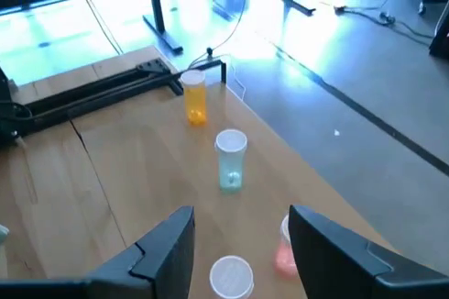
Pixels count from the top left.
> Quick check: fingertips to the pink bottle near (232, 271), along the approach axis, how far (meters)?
0.050 meters in the pointing direction.
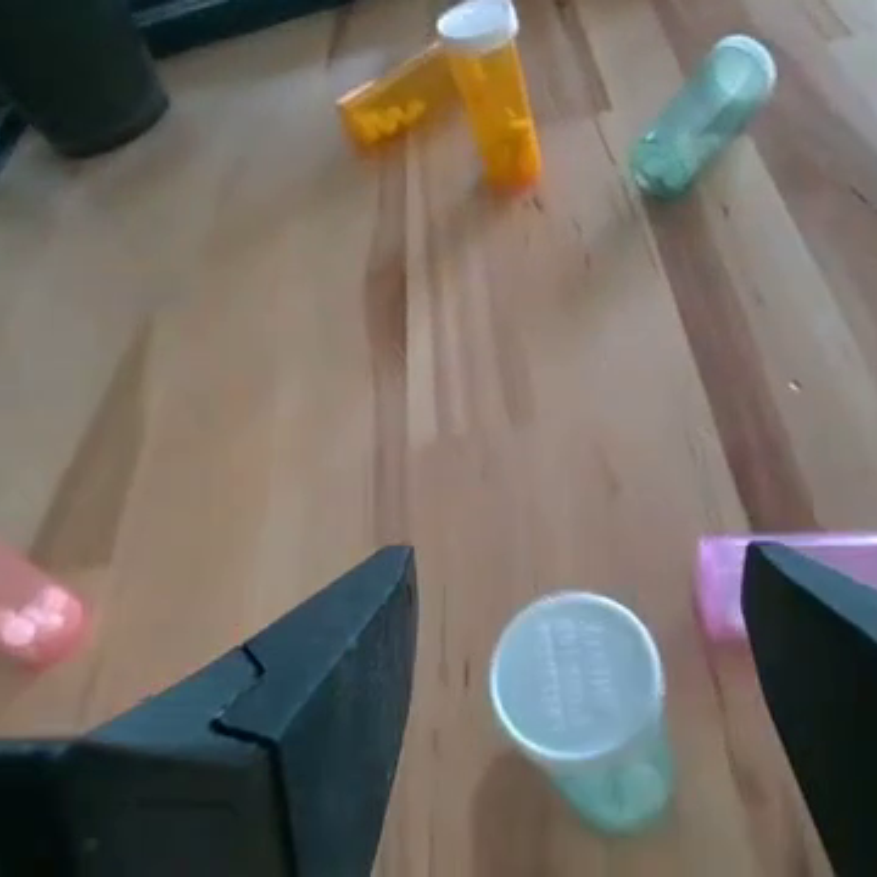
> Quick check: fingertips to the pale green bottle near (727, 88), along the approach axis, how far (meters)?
0.213 meters in the pointing direction.
